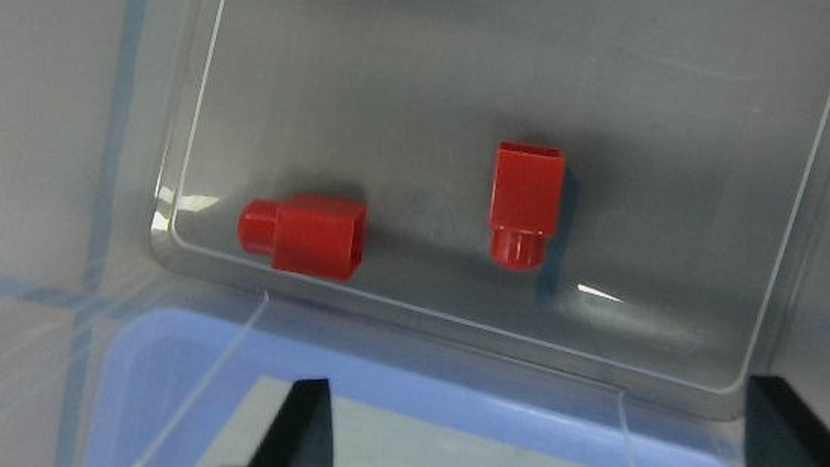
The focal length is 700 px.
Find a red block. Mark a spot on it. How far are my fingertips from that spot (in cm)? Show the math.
Where the fingertips would meet: pixel (541, 388), depth ~ 16.0 cm
Red block: pixel (310, 236), depth ~ 32.7 cm
Ahead = object depth - fingertip depth = 32.7 - 16.0 = 16.7 cm
Right of the fingertips ~ -9.6 cm
Down from the fingertips ~ -1.0 cm
Total distance = sqrt(ahead**2 + right**2 + down**2) = sqrt(16.7**2 + (-9.6)**2 + (-1.0)**2) = 19.3 cm
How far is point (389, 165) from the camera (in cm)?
35.9
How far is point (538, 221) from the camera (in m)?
0.322
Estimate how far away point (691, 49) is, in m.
0.350
